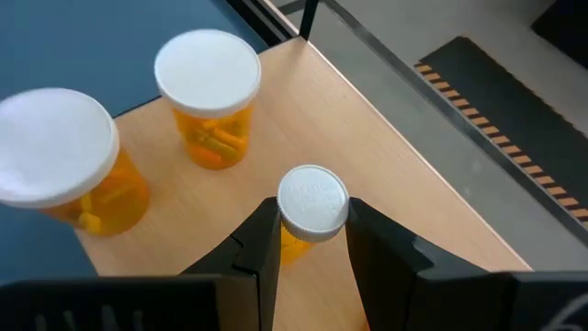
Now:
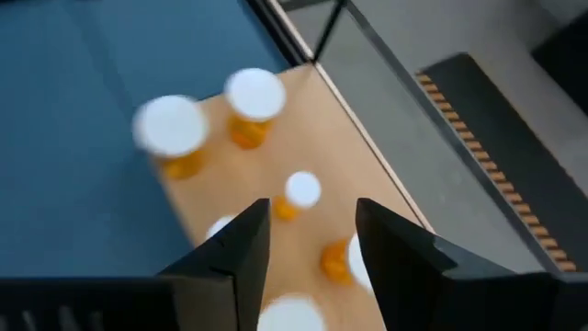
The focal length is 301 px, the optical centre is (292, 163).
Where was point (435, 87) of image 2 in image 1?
[437, 76]
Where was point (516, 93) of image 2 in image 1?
[524, 69]
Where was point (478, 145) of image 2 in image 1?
[495, 130]
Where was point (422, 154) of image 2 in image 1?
[436, 147]
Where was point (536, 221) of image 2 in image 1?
[574, 203]
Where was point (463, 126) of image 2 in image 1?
[475, 112]
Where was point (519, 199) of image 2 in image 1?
[551, 181]
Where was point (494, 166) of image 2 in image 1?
[517, 150]
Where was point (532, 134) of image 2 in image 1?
[550, 110]
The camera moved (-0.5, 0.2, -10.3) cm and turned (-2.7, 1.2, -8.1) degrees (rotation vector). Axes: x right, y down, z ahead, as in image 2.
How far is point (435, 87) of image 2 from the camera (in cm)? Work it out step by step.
Match in image 1: (437, 76)
Lens distortion: small
With the camera's turn undone = (437, 76) rotated by (2.7, -1.2, 8.1) degrees = (443, 83)
Parallax in x = 443 - 435 = 8 px, too small to triangulate
Depth ≈ 166.8 cm
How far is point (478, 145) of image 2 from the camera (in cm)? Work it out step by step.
Match in image 1: (495, 130)
Lens distortion: small
With the camera's turn undone = (495, 130) rotated by (2.7, -1.2, 8.1) degrees = (490, 144)
Parallax in x = 490 - 478 = 12 px
Pixels from centre = 490 - 292 = 198 px
Depth = (focal length * move right - pixels from centre * move ahead) / parallax = (301 * (-0.5) - 198 * (-10.3)) / 12 = (-150.5 - (-2039.4)) / 12 = 1888.9 / 12 = 157.4 cm
